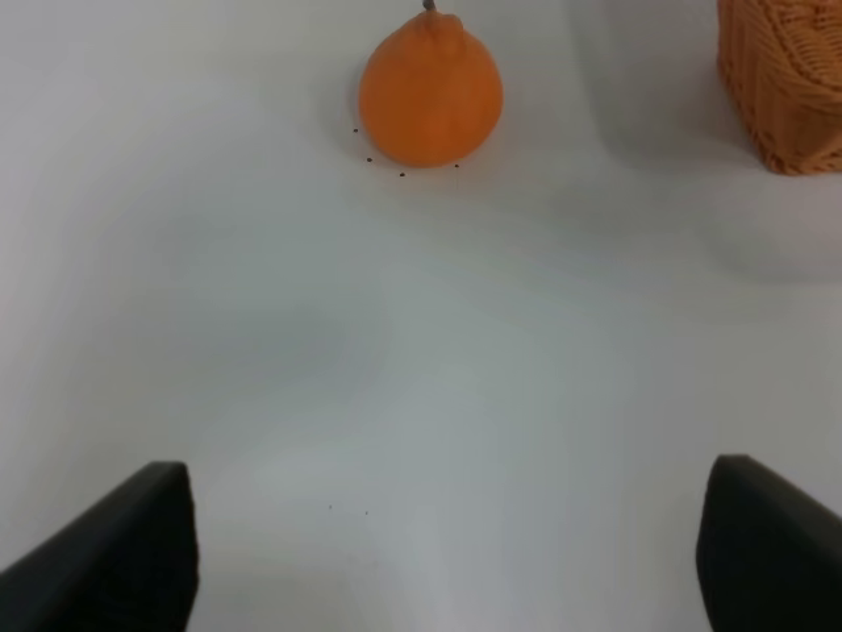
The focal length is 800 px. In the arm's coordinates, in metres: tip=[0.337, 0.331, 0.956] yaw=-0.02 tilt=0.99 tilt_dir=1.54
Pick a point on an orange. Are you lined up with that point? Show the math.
Orange: at (430, 92)
Spot straight below the gripper: below the picture
Gap right in the picture ≈ 0.003 m
Gap up in the picture ≈ 0.296 m
Picture right, in the arm's axes = (cos(yaw), sin(yaw)) = (cos(-0.02), sin(-0.02)) = (1.000, -0.020)
Picture up, in the arm's axes = (-sin(yaw), cos(yaw)) = (0.020, 1.000)
Move = gap right * picture right + gap up * picture up = 0.003 * (1.000, -0.020) + 0.296 * (0.020, 1.000) = (0.009, 0.296) m
Target = tip + move = (0.337, 0.331) + (0.009, 0.296) = (0.346, 0.627) m
Length of the move = sqrt(0.009^2 + 0.296^2) = 0.296 m
Lined up (within 0.02 m)? 0.296 >= 0.02, so no
